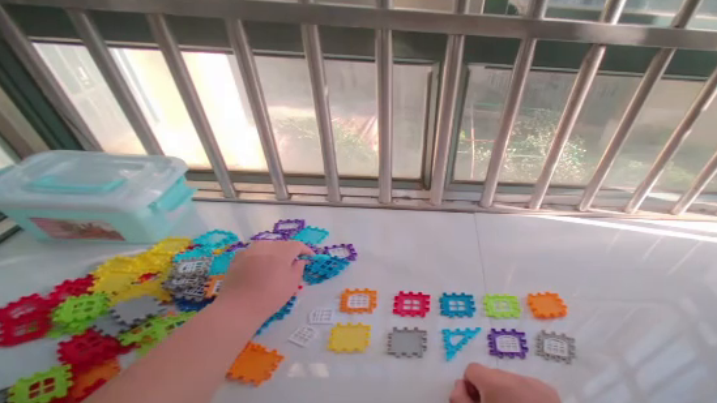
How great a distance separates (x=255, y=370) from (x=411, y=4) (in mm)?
657

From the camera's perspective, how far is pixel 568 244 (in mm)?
835

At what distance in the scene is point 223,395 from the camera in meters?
0.482

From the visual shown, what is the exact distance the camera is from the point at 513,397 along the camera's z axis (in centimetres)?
38.0

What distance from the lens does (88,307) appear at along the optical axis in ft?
2.010

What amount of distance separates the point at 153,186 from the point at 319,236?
0.896 feet

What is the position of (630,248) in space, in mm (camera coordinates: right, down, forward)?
(621, 141, 814)

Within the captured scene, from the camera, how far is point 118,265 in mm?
689

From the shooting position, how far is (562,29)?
0.515m

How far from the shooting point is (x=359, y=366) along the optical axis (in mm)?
497

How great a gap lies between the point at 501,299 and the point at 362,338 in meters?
0.214

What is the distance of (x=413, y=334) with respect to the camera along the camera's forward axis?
530 mm

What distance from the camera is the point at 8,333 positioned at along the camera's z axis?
0.599 meters

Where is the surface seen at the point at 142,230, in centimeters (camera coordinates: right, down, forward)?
(-32.7, 6.5, 71.6)

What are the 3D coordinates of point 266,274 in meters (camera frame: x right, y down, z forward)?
(-0.102, 0.115, 0.502)
